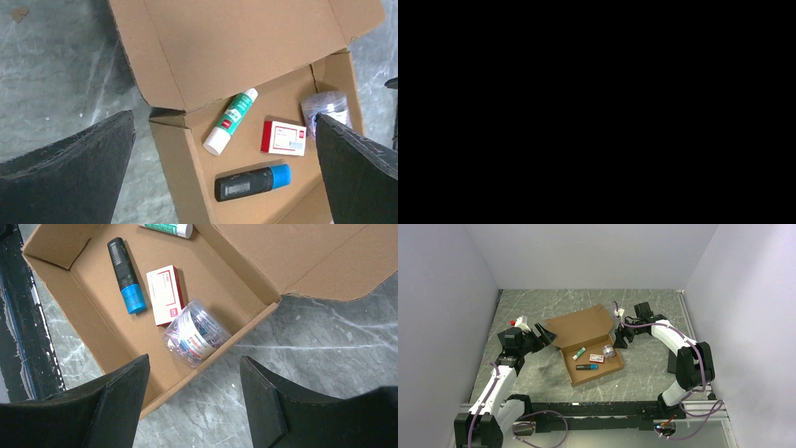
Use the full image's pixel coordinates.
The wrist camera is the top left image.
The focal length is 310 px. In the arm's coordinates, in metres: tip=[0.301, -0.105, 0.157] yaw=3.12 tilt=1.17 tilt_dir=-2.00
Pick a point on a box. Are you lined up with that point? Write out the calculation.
Box: pixel (234, 1)
Spot straight below the gripper: (111, 117)
Gap right in the picture ≈ 0.092 m
Gap up in the picture ≈ 0.110 m
Picture right, in the arm's axes = (cos(yaw), sin(yaw)) = (cos(3.12), sin(3.12)) = (-1.000, 0.022)
Picture up, in the arm's axes = (-sin(yaw), cos(yaw)) = (-0.022, -1.000)
Move = gap right · picture right + gap up · picture up = 0.092 · (-1.000, 0.022) + 0.110 · (-0.022, -1.000) = (-0.094, -0.108) m
Goal = tip + move = (0.301, -0.105) + (-0.094, -0.108) = (0.207, -0.213) m
Distance to move = √((-0.094)² + (-0.108)²) = 0.143 m
Lined up (within 0.02 m)? 0.143 ≥ 0.02, so no
